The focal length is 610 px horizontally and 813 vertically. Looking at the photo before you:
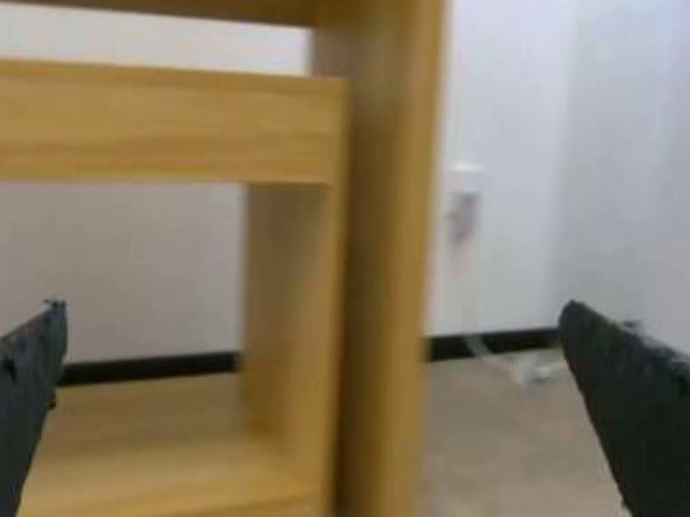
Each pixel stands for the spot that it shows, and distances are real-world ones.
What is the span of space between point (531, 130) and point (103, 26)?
1039mm

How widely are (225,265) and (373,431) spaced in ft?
1.978

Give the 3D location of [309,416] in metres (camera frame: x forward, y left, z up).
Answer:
(0.781, 0.049, -0.156)

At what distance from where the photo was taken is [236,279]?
1318 mm

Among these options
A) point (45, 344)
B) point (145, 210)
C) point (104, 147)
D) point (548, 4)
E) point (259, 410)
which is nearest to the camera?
point (45, 344)

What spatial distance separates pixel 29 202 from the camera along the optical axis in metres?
1.136

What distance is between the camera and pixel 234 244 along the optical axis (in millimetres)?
1308

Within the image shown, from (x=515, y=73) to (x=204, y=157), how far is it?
1092 millimetres

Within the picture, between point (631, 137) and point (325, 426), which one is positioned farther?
point (631, 137)

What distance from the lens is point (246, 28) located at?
1306mm

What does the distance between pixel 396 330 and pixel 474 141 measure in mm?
869

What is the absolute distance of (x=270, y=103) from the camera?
68.3 cm

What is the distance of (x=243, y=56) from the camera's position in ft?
4.303

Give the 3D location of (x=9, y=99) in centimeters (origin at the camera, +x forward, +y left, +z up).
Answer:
(57.1, 33.3, 11.9)

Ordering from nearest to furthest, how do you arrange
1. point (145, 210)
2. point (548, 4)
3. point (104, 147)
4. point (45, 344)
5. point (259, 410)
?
1. point (45, 344)
2. point (104, 147)
3. point (259, 410)
4. point (145, 210)
5. point (548, 4)

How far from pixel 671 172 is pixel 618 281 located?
52.8cm

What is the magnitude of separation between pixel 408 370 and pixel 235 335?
2.158 feet

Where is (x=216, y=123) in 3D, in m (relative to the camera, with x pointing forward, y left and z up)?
(0.660, 0.142, 0.111)

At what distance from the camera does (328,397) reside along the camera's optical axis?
76.3 centimetres

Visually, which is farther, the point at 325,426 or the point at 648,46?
the point at 648,46

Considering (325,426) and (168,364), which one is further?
(168,364)

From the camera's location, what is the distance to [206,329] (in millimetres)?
1302

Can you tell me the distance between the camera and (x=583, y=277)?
5.732 feet
